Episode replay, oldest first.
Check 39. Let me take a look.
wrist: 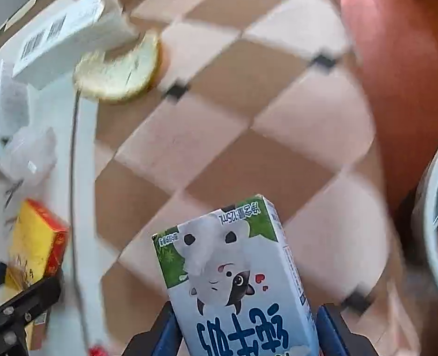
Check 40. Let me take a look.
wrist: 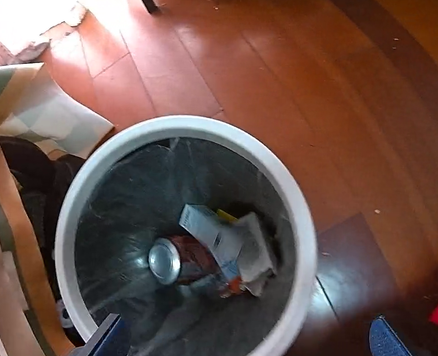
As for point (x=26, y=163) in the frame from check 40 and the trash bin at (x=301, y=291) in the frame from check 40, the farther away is point (x=26, y=163) in the frame from check 40.
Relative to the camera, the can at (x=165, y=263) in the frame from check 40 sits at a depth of 37.3 cm.
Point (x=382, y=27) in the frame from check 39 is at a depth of 55.7 cm.
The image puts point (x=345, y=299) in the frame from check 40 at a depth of 41.9 cm.
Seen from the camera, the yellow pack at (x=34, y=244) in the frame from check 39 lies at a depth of 16.0 cm.
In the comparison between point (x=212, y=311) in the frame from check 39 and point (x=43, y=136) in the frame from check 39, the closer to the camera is point (x=212, y=311) in the frame from check 39.
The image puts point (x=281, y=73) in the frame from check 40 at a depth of 55.3 cm.
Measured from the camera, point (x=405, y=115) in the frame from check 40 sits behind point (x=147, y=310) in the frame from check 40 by 14.7 cm.
